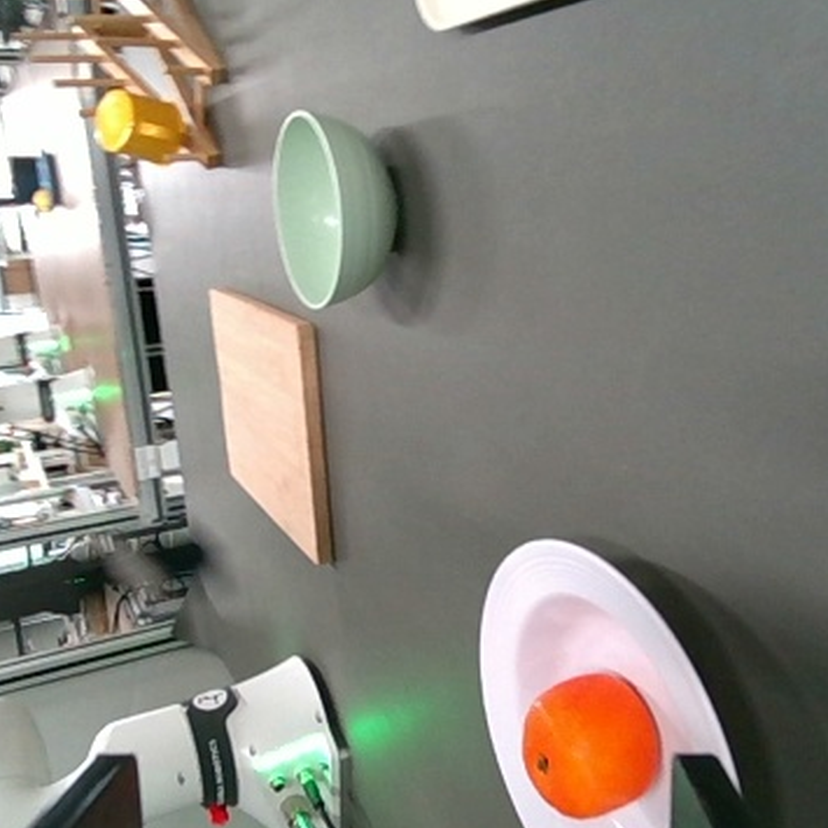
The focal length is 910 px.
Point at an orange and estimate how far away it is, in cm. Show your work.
Pixel: (593, 752)
Edges: (560, 683), (622, 806)
Size in the image = √((622 - 560)² + (806 - 683)²) = 138 px
True size ≈ 6.5 cm
Distance from the camera = focal length · true size / size in the image = 910 · 6.5 / 138 = 42.9 cm
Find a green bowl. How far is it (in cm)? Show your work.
Pixel: (330, 148)
Edges: (329, 118), (342, 299)
Size in the image = √((342 - 329)² + (299 - 118)²) = 181 px
True size ≈ 11.8 cm
Distance from the camera = focal length · true size / size in the image = 910 · 11.8 / 181 = 59.3 cm
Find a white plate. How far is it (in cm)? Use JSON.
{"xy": [563, 614], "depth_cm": 48.4}
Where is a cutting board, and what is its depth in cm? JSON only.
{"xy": [262, 346], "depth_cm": 92.1}
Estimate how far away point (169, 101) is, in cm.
104.3
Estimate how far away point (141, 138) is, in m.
0.96
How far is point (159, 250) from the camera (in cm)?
134.8
